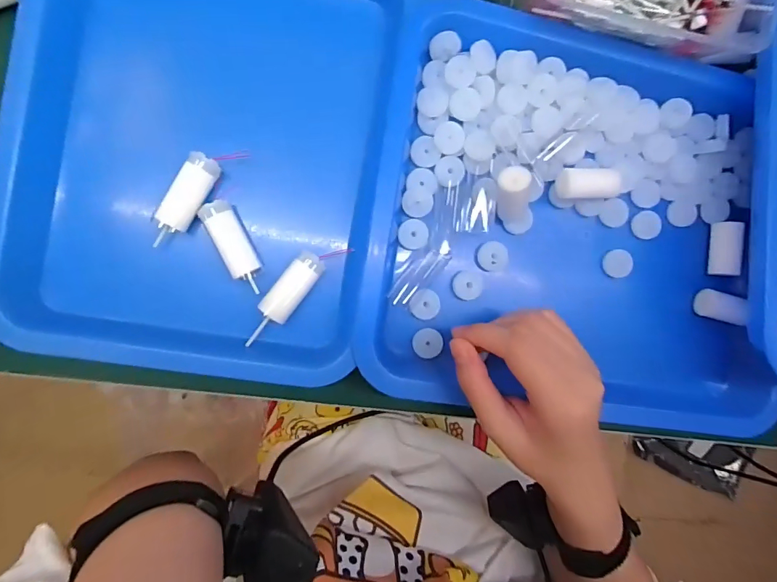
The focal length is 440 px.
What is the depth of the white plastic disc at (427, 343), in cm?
30.9
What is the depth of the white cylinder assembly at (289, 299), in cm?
28.5
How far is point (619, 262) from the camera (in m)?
0.332
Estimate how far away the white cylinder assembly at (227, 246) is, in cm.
28.2
